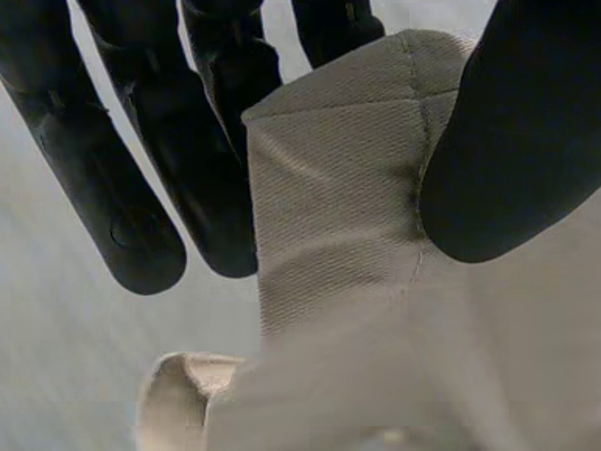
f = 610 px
Could you check if point (136, 333) is closer to the camera than 30 cm? Return a boolean. Answer: False
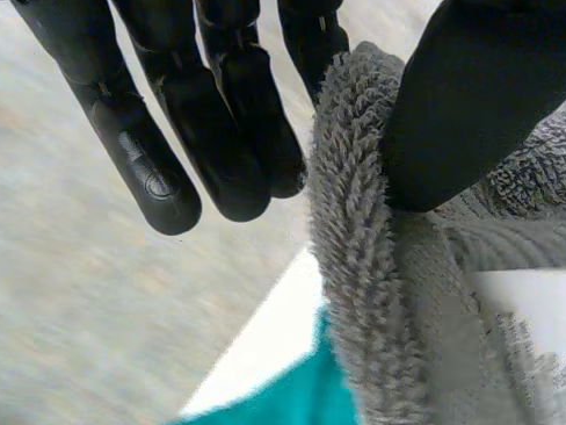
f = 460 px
Could you check if point (50, 237) is closer to the camera than 130 cm? Return a boolean. Answer: True
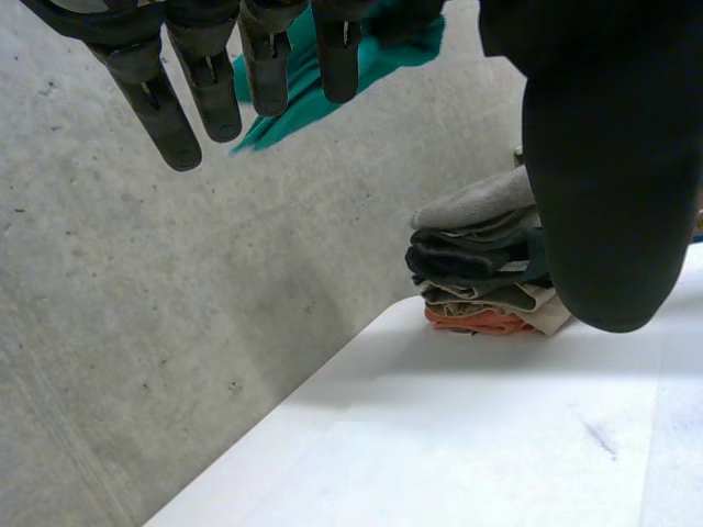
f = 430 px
Could you check if point (555, 354) is closer to the camera than 20 cm? Return a boolean. Answer: False
